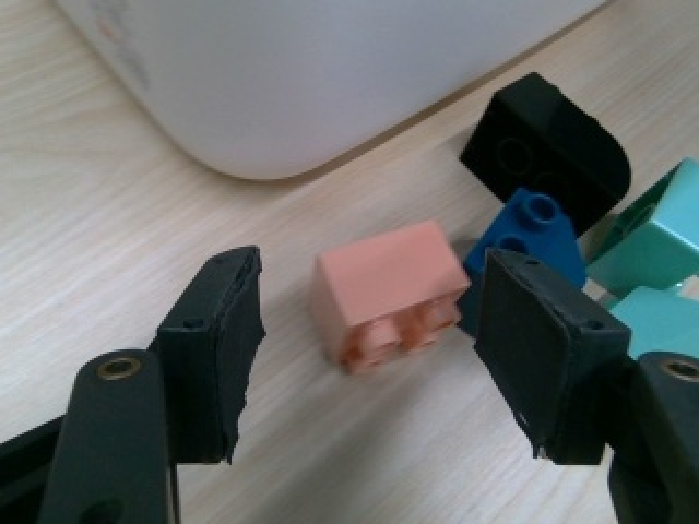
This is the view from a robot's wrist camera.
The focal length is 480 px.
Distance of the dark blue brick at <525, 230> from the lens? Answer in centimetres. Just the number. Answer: 10.9
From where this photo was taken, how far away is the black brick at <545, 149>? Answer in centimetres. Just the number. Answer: 14.0
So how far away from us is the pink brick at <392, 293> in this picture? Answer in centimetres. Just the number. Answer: 9.1
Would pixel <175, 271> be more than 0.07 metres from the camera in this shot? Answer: yes
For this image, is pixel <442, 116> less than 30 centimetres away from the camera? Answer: yes
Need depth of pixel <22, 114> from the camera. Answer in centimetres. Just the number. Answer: 15.3
